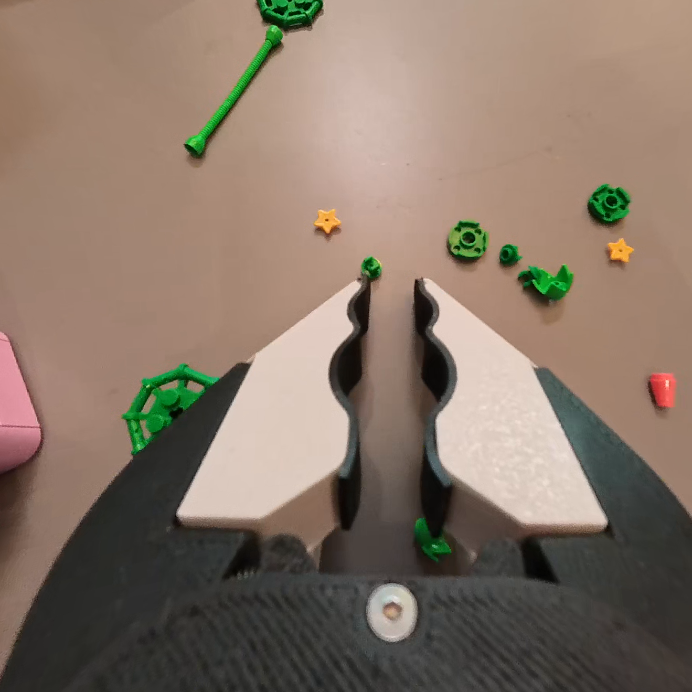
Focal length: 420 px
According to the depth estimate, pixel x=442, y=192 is 6 inches from the camera.
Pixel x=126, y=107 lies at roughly 7 inches from the camera.
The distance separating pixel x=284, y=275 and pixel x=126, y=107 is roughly 4 inches.
